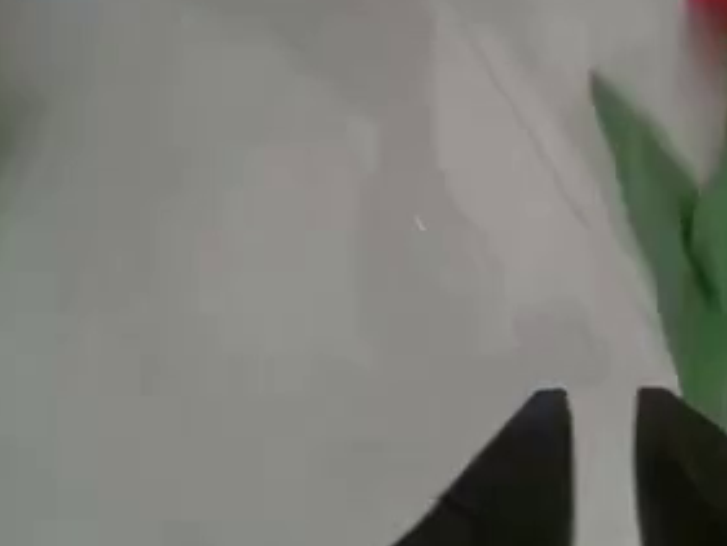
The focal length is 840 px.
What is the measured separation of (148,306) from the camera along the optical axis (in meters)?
0.214

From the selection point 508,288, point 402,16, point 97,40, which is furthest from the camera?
point 97,40

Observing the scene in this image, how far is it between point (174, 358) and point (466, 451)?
0.240 ft

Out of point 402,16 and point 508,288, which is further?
point 402,16

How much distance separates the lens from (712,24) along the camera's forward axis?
0.217 metres

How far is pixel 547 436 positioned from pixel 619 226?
12.0 centimetres

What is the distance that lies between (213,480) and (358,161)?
8.6 centimetres

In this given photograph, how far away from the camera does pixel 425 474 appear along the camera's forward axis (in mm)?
178

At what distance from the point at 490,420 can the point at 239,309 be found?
6.7 centimetres

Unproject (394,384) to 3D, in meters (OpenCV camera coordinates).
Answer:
(0.008, 0.025, 0.189)

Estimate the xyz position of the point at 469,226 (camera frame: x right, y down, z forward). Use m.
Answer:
(0.026, -0.011, 0.204)

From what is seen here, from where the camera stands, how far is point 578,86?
0.216 metres

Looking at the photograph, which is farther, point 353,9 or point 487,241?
point 353,9

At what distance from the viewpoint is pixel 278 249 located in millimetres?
213

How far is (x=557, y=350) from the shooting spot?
18.3 cm

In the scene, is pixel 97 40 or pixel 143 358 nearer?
pixel 143 358

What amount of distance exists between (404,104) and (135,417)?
4.04 inches

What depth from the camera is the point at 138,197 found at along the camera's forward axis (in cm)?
23.1

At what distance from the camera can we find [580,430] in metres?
0.174

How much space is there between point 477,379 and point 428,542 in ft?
0.395

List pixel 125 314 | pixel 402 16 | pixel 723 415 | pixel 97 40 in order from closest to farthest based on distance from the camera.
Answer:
pixel 723 415, pixel 125 314, pixel 402 16, pixel 97 40

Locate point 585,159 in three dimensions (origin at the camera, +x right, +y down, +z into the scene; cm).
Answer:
(5.6, -2.9, 20.5)

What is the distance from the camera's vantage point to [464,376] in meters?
0.186
